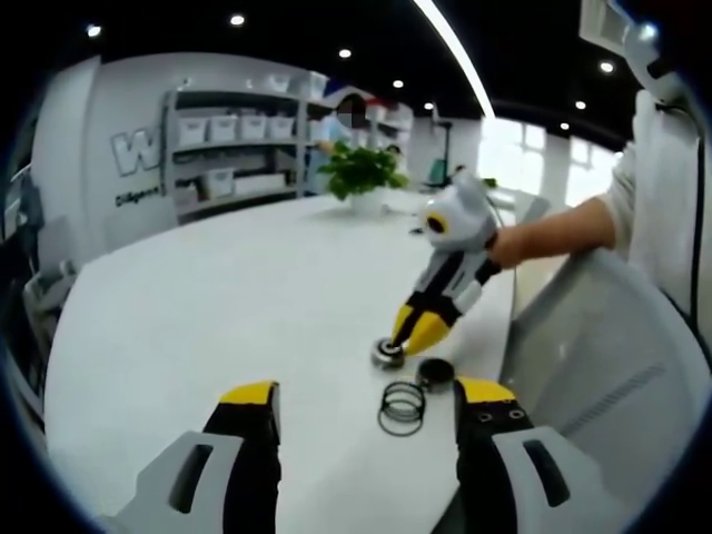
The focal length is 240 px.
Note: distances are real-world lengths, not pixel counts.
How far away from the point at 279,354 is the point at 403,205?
1.136 meters

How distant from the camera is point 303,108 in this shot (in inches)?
81.79

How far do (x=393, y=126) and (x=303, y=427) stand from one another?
14.221 feet

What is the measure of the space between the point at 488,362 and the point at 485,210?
187 millimetres

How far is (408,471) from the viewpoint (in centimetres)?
14.2

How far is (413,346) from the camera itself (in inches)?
8.72

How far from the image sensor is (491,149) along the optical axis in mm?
3668

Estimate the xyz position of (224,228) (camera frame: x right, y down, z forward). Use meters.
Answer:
(-0.512, -0.165, 0.764)

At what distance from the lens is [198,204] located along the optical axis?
1697 mm

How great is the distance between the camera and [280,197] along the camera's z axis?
2.745 metres

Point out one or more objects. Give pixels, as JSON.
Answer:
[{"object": "grey mesh chair", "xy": [601, 368]}]

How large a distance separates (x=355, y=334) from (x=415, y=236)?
1.648 feet

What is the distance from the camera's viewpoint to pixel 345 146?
2.835 ft

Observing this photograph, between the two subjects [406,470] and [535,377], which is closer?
[406,470]

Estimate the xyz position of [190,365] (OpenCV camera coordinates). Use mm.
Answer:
(-212, 115, 220)

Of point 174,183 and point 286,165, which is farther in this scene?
point 286,165

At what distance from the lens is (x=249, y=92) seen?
1564 millimetres
